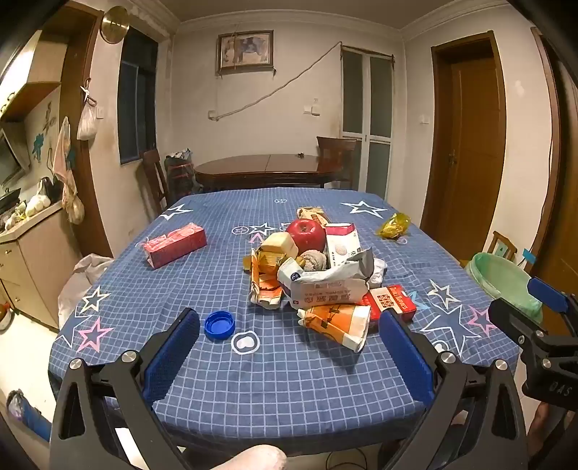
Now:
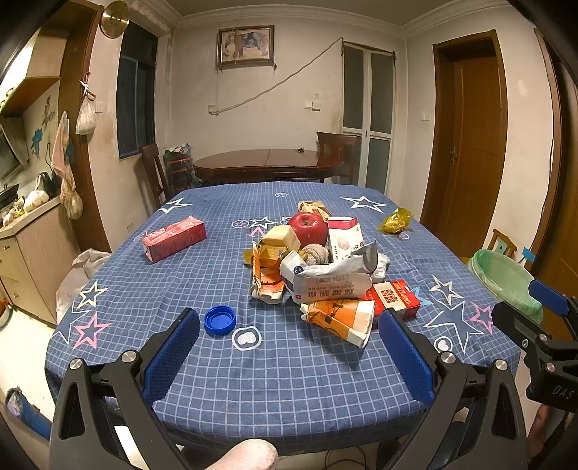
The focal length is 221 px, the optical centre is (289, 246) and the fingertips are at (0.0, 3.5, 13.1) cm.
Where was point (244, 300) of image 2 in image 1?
[243, 306]
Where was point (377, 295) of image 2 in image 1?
[374, 300]
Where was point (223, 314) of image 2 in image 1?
[222, 319]
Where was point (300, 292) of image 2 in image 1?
[297, 297]
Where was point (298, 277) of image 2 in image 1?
[295, 283]
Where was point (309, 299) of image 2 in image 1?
[306, 305]
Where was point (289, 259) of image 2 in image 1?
[286, 266]
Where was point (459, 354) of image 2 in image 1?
[458, 356]
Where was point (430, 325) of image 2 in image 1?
[426, 329]
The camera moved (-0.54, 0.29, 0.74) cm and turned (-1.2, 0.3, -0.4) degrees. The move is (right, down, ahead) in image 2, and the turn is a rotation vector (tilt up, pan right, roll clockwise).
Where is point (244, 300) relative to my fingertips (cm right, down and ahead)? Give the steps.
In image 1: (243, 306)
Lens distortion: small
Corrected for the turn = (243, 306) rotated by (1.2, -0.3, 0.4) degrees = (242, 301)
Disparity in x = 242 − 244 = -2 px, too small to triangulate
Depth by eye ≈ 30.7 cm
Right of the camera ≈ -6.5 cm
Down from the camera ≈ 7.7 cm
From the fingertips = (right, down, depth) − fingertips = (-6.5, 7.7, 30.7) − (0.0, 3.5, 13.1) = (-6.5, 4.2, 17.6) cm
If I closed now, would that point be between the fingertips? no
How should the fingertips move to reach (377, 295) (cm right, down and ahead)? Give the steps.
In image 1: (374, 300)
Lens distortion: small
Corrected for the turn = (374, 300) rotated by (1.2, -0.3, 0.4) degrees = (372, 296)
Disparity in x = 372 − 377 = -5 px, too small to triangulate
Depth by eye ≈ 29.1 cm
Right of the camera ≈ 12.5 cm
Down from the camera ≈ 6.9 cm
From the fingertips = (right, down, depth) − fingertips = (12.5, 6.9, 29.1) − (0.0, 3.5, 13.1) = (12.5, 3.4, 16.0) cm
If I closed now, would that point be between the fingertips? no
